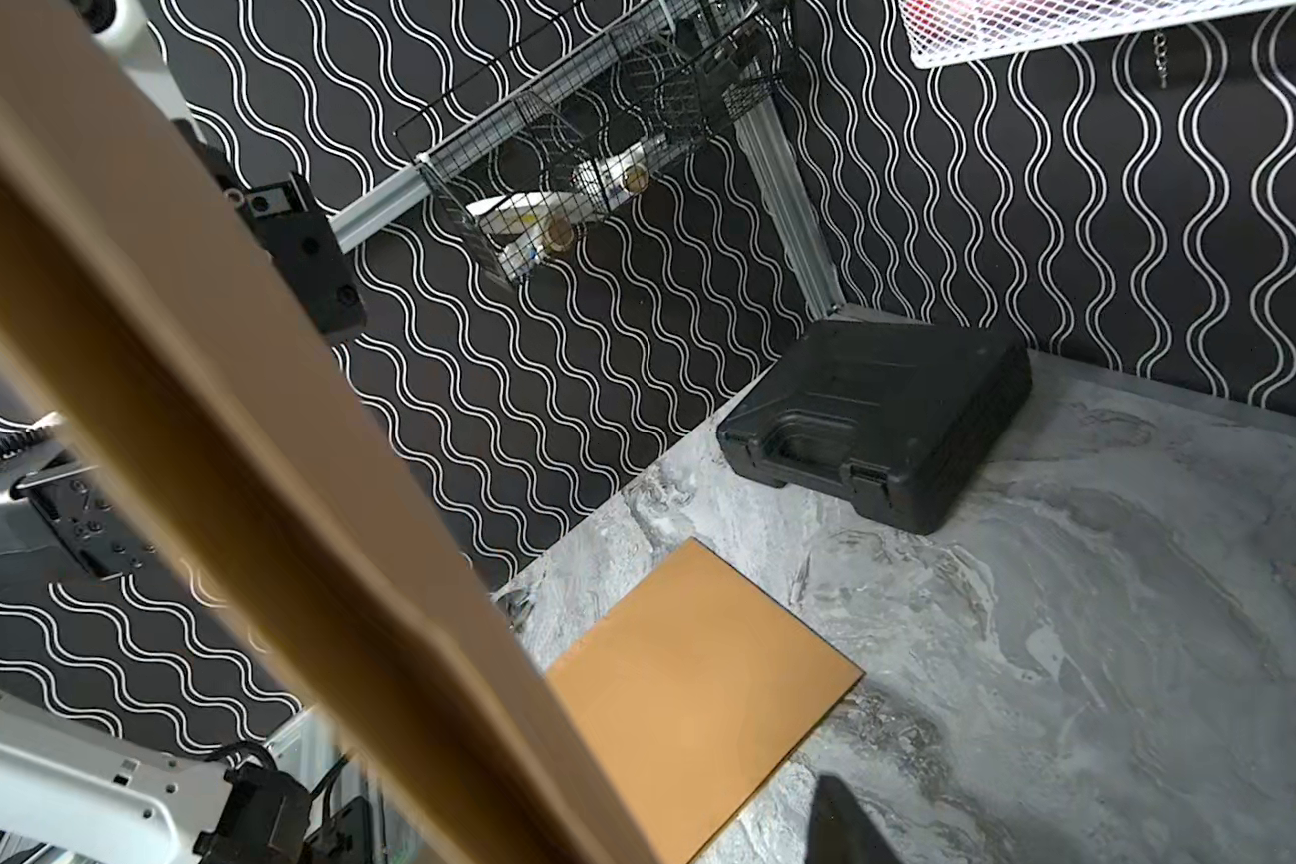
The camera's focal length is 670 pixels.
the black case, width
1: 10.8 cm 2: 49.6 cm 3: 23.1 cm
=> 3: 23.1 cm
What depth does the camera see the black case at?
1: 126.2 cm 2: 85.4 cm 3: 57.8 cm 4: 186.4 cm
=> 3: 57.8 cm
